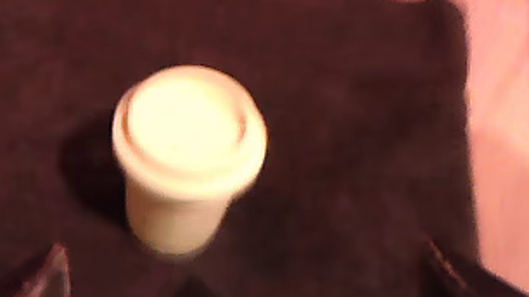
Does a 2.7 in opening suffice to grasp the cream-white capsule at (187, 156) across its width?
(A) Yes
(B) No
(A)
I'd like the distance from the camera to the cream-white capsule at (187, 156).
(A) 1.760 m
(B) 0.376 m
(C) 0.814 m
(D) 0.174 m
(D)
